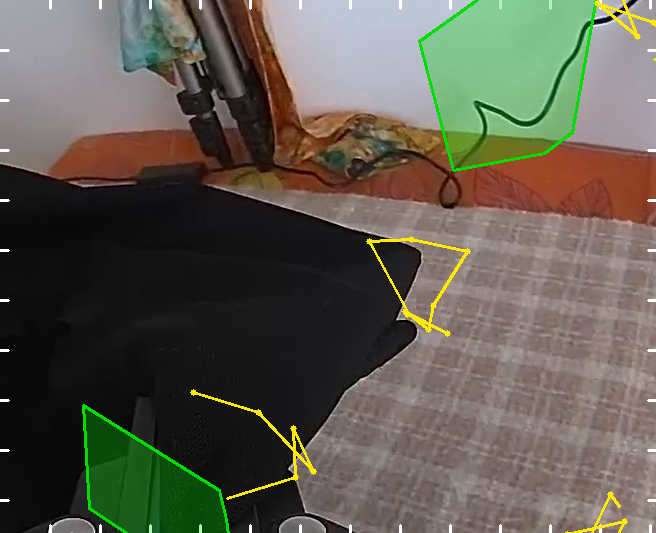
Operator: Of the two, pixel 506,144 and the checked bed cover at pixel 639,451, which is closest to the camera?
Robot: The checked bed cover at pixel 639,451
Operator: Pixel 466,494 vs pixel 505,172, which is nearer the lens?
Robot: Pixel 466,494
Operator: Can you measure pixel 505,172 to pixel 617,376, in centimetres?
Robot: 17.8cm
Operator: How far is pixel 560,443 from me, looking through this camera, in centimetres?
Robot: 27.5cm
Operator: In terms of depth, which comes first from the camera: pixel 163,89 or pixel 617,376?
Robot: Pixel 617,376
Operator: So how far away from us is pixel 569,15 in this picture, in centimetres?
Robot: 34.7cm
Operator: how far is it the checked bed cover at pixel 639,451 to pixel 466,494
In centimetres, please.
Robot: 9.0cm
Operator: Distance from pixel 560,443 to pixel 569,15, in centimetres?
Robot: 25.6cm
